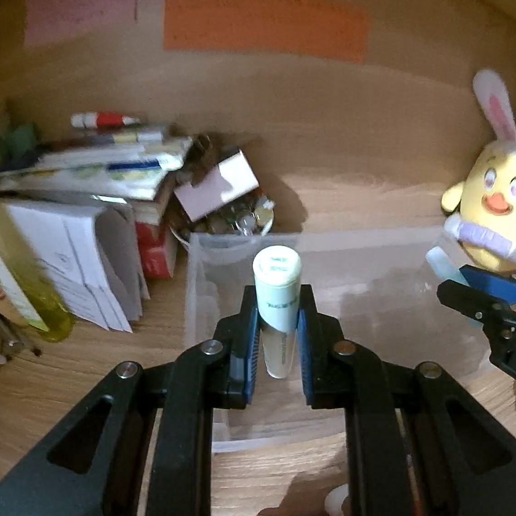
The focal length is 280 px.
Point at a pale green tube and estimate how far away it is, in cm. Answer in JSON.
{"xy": [277, 294], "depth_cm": 8.6}
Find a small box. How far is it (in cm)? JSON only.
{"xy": [218, 187], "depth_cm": 24.7}
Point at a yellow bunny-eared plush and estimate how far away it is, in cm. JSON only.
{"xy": [507, 207], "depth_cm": 26.3}
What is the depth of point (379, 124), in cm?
30.8
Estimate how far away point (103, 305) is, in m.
0.193
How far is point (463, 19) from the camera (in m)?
0.219
